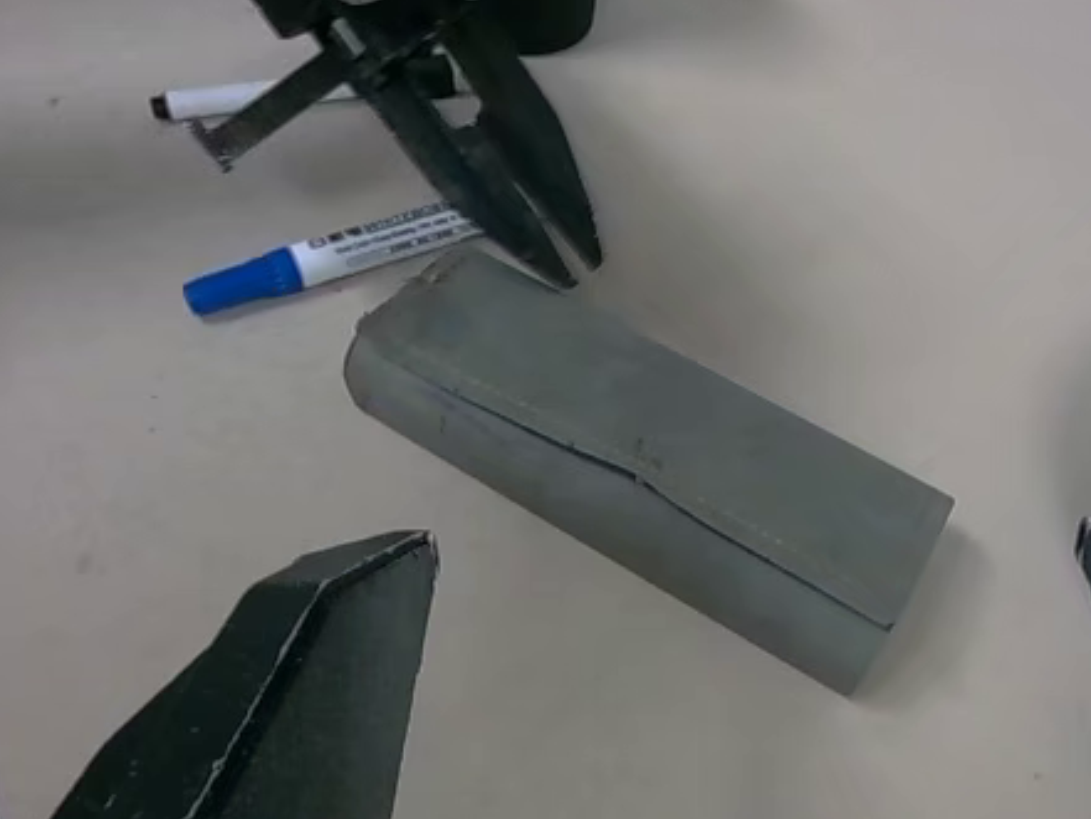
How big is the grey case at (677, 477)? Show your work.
Physical span ≈ 14.5 cm
Opposite edges: (374, 314), (905, 600)
Apparent span = √((905 - 374)² + (600 - 314)²) = 603 px
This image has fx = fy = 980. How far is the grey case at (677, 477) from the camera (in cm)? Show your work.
Depth = focal length · physical span / apparent span = 980 · 14.5 / 603 = 23.6 cm
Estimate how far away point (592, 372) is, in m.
0.240
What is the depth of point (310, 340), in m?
0.260
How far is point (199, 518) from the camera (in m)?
0.226
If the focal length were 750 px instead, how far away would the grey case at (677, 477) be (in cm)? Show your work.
Depth = focal length · physical span / apparent span = 750 · 14.5 / 603 = 18.0 cm
